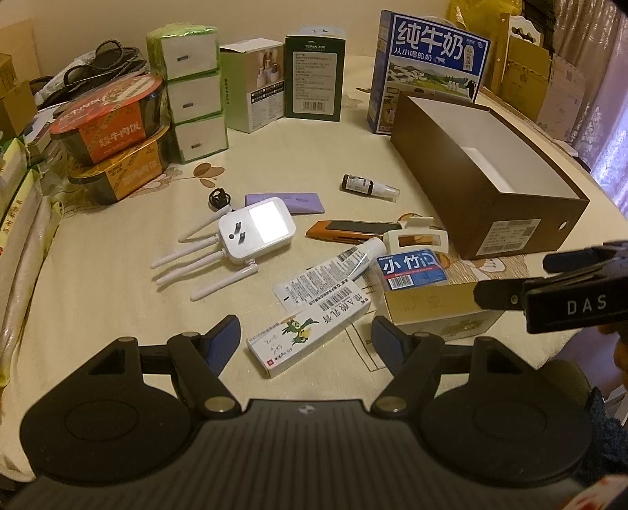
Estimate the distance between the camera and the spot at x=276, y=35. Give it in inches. About 39.4 inches
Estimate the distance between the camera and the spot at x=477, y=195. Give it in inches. About 12.3 inches
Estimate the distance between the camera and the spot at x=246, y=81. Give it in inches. About 19.4 inches
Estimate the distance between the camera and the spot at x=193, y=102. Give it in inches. About 16.9 inches
